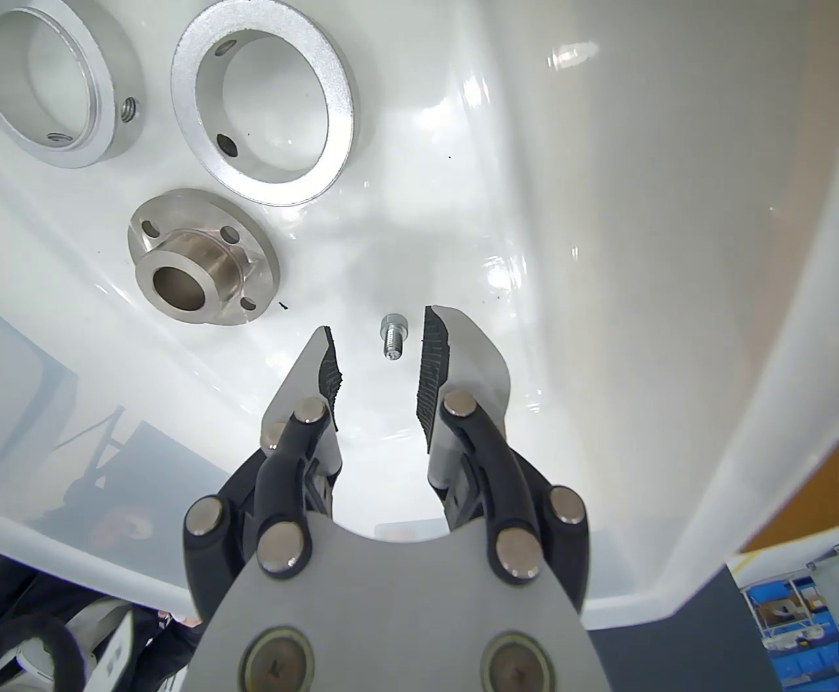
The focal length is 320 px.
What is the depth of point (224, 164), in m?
0.094
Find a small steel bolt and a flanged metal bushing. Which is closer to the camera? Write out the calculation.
Small steel bolt: pixel (393, 336), depth ~ 13.8 cm
Flanged metal bushing: pixel (202, 263), depth ~ 10.4 cm
Depths: 10.4 < 13.8
Answer: flanged metal bushing
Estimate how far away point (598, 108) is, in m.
0.088
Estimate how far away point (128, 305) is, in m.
0.145
